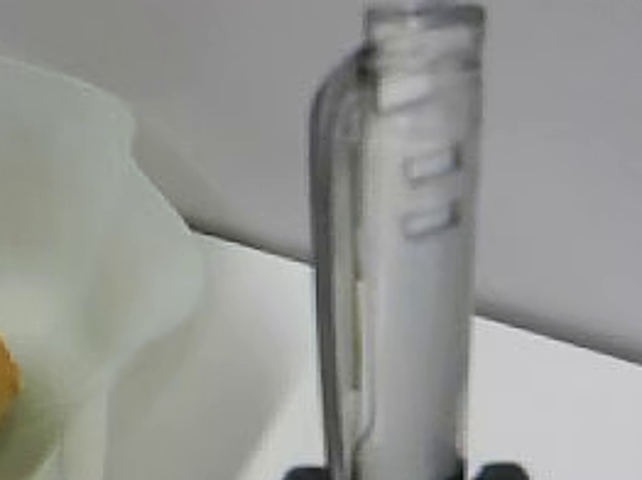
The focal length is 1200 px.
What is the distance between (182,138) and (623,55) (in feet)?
0.45

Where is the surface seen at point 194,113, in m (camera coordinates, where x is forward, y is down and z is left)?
(0.321, -0.033, 0.033)

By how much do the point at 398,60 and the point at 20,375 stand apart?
0.835 ft

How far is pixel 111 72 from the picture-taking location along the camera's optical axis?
32.5 cm

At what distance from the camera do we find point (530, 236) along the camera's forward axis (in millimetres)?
290

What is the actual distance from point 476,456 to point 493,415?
0.01 m

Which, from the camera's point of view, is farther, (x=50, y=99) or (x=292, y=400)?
(x=50, y=99)

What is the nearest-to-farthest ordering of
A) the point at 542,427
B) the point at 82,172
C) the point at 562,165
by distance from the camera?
the point at 562,165
the point at 542,427
the point at 82,172

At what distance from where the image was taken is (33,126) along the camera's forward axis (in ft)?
1.11

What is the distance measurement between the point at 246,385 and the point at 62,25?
104 millimetres

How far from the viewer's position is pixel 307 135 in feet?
1.00

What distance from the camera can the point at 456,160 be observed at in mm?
101

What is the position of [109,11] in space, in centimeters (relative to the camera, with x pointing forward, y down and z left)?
(30.6, -5.6, 5.2)

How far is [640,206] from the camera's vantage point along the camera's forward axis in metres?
0.26

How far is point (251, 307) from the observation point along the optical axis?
13.13 inches

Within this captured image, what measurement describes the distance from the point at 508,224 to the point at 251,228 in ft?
0.28

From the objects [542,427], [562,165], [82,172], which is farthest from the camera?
[82,172]

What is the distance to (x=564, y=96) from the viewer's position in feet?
0.82

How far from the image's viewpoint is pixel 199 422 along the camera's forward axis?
1.018 feet

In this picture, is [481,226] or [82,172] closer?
[481,226]

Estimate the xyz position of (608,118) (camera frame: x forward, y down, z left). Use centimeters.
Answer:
(24.9, -2.5, -6.0)

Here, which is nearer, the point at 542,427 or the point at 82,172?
the point at 542,427

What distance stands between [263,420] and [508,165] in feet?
0.30
